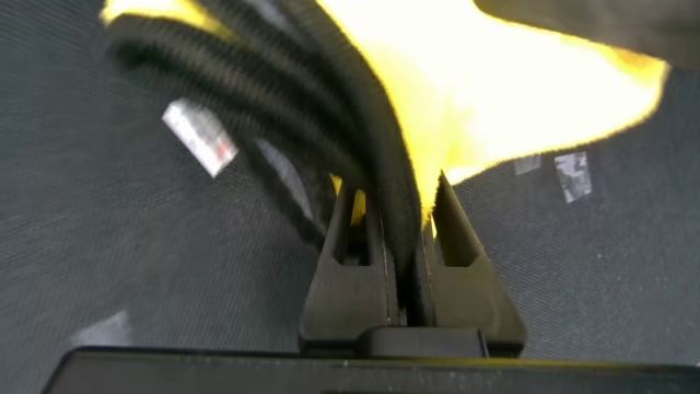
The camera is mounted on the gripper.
Can you tell how far the yellow fleece at (514, 88) is from the camera? (in centimetres) Leave out the unit. Answer: 12.7
From where this photo was taken, how far away is the spot at pixel (644, 231)? (in centimetres) Leave out the unit. Answer: 19.6
Where along the depth axis is the spot at pixel (109, 233), counting from the camera? (in centimetres) Leave out the unit. Answer: 12.2
Calculate the distance from the spot at pixel (53, 337) to the yellow fleece at (514, 88). (in centimetres) Leave out the unit. Answer: 18.5
How far is the spot at pixel (292, 331) from the spot at pixel (109, 233)? (in centimetres) Leave out the unit. Answer: 7.7
